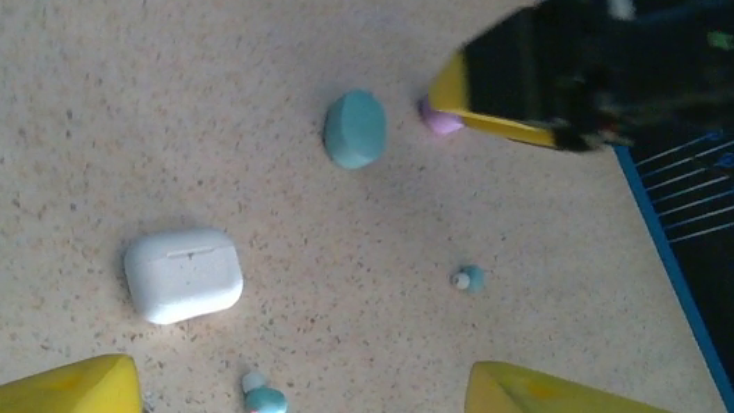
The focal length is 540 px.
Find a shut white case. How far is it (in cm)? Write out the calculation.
Pixel: (185, 276)
Endpoints: (127, 287), (238, 259)
Size in pixels = √((238 - 127)² + (287 - 259)²) = 114 px
Physical size ≈ 5.7 cm
Distance from the camera = focal length · physical size / size in pixels = 540 · 5.7 / 114 = 27.0 cm
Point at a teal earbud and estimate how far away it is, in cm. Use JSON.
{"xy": [263, 401], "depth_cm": 27.2}
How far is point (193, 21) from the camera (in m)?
0.363
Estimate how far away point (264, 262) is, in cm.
32.1
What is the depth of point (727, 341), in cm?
64.6
